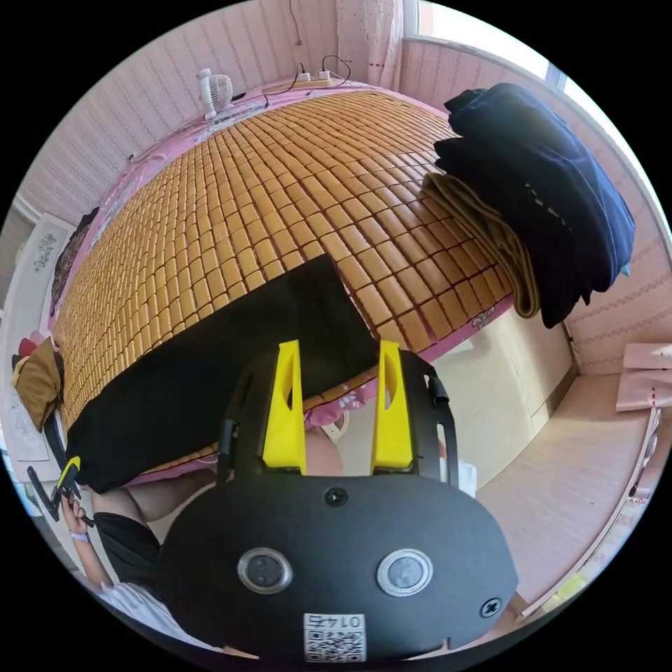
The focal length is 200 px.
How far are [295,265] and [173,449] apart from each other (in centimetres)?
28.1

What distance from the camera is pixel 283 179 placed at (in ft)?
0.797

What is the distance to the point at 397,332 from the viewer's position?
0.189 m

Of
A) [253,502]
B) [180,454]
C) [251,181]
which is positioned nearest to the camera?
[253,502]

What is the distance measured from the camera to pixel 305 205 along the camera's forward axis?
8.96 inches

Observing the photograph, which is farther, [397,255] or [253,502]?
[397,255]

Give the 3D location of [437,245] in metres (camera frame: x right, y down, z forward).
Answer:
(0.125, -0.116, 0.202)

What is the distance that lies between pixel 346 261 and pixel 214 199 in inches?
11.07

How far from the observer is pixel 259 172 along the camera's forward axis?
0.842ft

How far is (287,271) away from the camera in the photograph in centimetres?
21.0

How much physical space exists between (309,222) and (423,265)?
0.484 feet

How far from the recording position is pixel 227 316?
7.97 inches

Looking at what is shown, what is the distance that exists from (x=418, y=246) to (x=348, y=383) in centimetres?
17.5

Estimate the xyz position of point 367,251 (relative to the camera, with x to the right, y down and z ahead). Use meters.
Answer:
(0.038, -0.102, 0.208)

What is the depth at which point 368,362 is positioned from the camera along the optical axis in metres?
0.186

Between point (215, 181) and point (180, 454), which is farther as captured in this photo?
point (215, 181)

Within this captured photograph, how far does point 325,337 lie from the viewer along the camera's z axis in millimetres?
191

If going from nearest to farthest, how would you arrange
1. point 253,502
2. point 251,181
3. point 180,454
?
point 253,502, point 180,454, point 251,181

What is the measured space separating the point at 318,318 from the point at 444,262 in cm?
15.9

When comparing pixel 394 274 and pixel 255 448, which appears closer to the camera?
pixel 255 448

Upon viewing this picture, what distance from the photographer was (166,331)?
0.702 feet

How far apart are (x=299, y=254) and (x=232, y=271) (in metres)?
0.088

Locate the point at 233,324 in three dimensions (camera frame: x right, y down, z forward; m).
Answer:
(-0.110, -0.020, 0.200)
